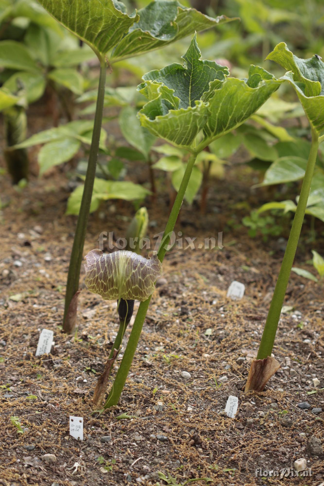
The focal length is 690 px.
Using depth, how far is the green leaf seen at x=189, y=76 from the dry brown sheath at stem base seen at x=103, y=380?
41.7 cm
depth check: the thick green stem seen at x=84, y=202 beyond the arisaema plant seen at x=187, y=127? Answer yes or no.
yes
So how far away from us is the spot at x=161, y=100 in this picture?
83.9 cm
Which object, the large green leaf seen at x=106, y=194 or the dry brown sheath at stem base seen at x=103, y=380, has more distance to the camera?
the large green leaf
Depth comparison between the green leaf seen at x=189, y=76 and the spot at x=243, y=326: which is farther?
the spot at x=243, y=326
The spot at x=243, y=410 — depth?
96.4 cm
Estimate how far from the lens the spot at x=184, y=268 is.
132.6 cm
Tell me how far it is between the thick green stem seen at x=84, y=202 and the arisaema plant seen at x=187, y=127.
25.2 cm
